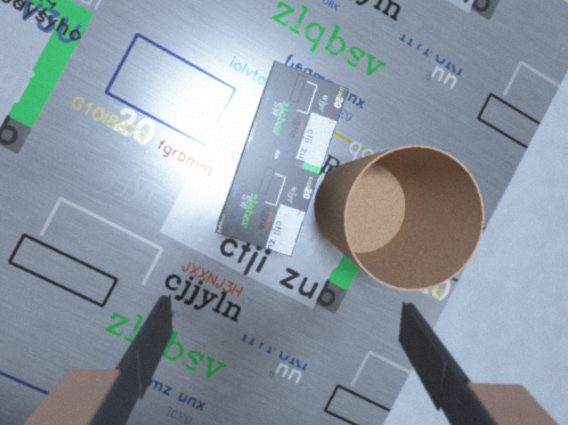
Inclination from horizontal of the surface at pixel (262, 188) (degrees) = 0
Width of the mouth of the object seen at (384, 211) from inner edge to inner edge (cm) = 9.2
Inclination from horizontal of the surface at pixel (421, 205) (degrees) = 86
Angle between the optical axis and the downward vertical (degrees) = 11
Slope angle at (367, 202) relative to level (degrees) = 0
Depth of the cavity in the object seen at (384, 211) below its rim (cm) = 9.3
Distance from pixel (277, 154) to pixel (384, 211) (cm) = 13.2
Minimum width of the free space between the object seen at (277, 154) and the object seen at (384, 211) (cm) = 1.5
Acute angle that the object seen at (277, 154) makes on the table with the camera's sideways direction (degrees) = 71
